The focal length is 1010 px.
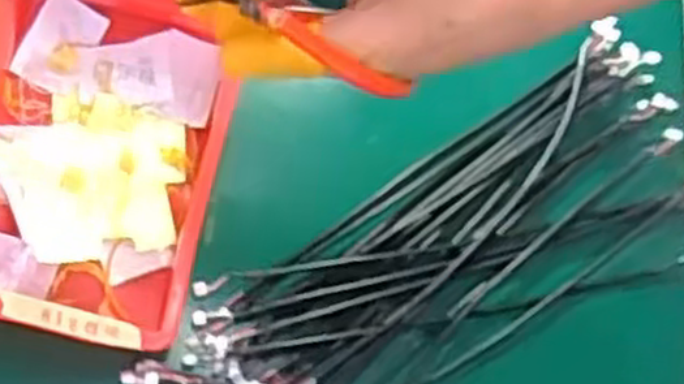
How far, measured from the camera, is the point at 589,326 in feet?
1.800

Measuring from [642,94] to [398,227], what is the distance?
0.505 feet

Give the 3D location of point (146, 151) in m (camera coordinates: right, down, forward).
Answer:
(-0.102, -0.022, 0.524)

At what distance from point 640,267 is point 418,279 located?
0.387 ft

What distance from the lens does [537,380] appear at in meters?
0.531

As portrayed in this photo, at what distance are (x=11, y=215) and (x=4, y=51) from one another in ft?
0.296

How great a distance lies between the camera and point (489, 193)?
1.823 ft

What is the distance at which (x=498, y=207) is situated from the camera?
556mm

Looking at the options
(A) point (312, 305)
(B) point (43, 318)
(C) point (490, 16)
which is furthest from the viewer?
(A) point (312, 305)

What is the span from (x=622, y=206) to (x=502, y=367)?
0.113 metres

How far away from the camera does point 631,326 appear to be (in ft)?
1.815

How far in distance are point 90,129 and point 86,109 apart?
1.4cm

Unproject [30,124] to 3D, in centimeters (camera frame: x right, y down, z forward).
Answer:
(-16.4, -3.7, 52.2)

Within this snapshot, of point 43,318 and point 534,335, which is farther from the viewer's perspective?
point 534,335

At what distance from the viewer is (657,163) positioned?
0.582m

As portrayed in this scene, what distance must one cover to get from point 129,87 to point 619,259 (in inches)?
10.73

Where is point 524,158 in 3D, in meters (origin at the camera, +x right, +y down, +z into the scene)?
(0.093, -0.017, 0.560)

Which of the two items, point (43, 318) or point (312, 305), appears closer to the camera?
point (43, 318)

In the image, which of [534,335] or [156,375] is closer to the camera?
[156,375]

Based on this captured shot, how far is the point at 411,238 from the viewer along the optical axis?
540 millimetres

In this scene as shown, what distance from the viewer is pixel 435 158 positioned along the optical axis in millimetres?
557

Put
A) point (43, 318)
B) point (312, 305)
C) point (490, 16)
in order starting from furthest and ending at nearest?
1. point (312, 305)
2. point (43, 318)
3. point (490, 16)

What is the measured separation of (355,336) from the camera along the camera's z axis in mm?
518
